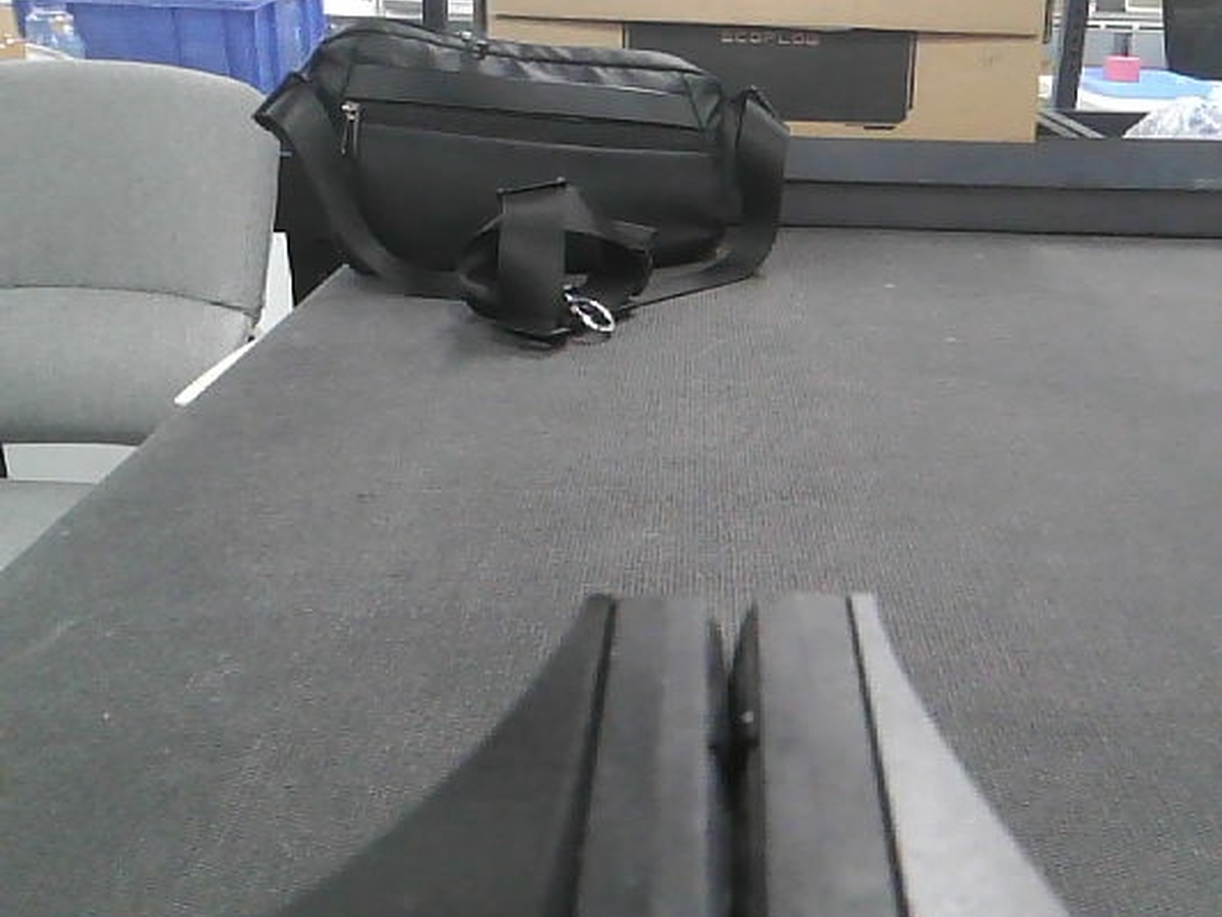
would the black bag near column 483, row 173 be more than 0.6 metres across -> no
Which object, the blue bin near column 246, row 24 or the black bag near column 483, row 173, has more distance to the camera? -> the blue bin
